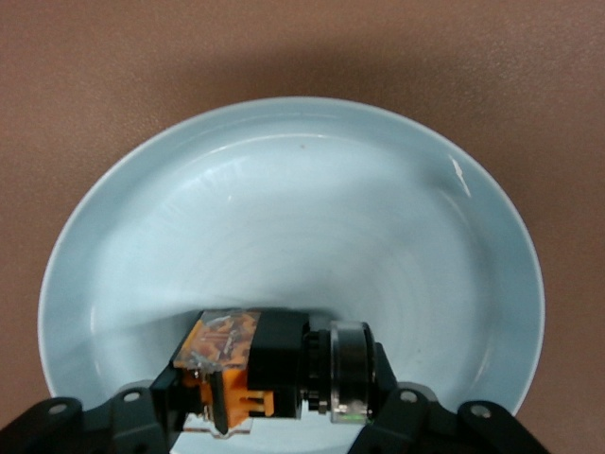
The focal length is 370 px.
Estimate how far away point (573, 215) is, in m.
0.147
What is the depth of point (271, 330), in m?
0.131
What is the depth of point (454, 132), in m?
0.135
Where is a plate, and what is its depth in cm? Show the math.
Location: (333, 208)
Edge pixels: (53, 250), (535, 256)
Span in pixels = √((535 - 53)² + (256 - 250)²) = 482 px
Physical span ≈ 16.6 cm
Depth = focal length × physical span / span in pixels = 370 × 16.6 / 482 = 12.7 cm
